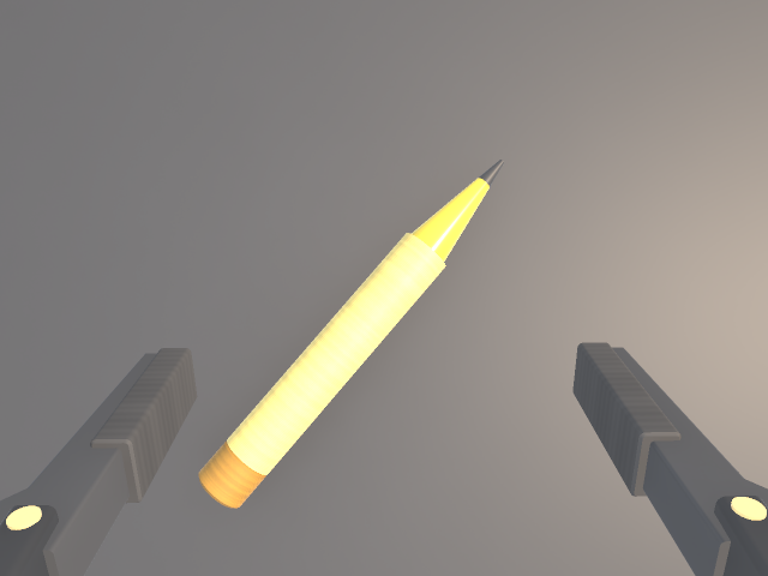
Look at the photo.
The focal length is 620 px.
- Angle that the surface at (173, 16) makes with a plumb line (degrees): 90
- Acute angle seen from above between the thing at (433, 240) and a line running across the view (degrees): 49
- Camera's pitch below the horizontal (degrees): 85
